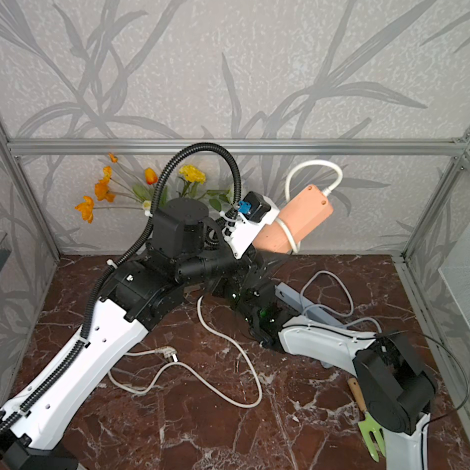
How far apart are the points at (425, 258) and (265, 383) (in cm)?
69.3
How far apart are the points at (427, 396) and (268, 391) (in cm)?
44.4
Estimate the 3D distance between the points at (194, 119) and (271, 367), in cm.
66.6
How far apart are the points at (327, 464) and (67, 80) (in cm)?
105.4
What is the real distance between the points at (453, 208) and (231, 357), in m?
0.762
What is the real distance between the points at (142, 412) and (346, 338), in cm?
54.0
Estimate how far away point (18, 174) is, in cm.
100.0
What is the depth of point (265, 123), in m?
0.942
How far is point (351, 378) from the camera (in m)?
0.935
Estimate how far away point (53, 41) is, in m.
0.796
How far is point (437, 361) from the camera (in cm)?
100.4
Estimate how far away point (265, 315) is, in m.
0.739
